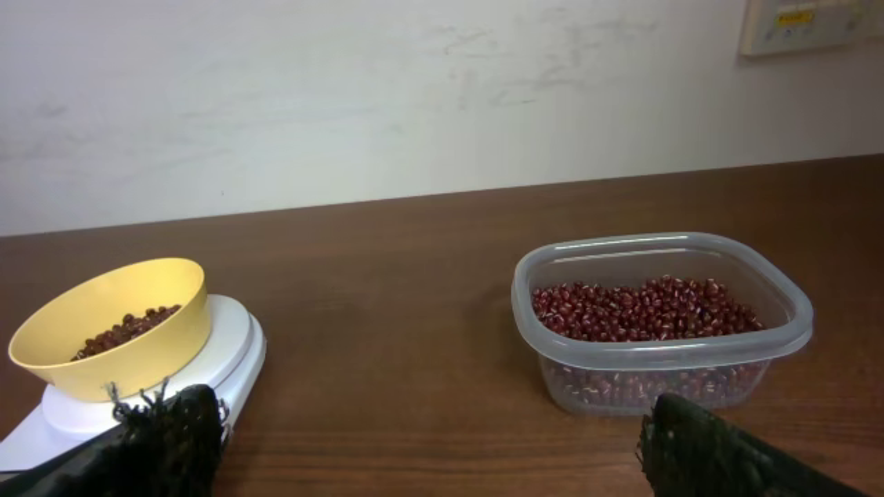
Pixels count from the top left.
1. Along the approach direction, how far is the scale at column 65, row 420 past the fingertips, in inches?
5.6
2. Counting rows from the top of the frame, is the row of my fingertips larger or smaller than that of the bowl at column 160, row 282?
larger
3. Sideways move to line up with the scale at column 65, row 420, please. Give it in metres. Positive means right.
-0.242
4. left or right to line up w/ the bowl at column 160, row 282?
left
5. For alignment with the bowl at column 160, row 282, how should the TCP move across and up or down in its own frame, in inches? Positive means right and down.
(-9.0, 4.2)
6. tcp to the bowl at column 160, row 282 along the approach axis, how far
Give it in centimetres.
24.6
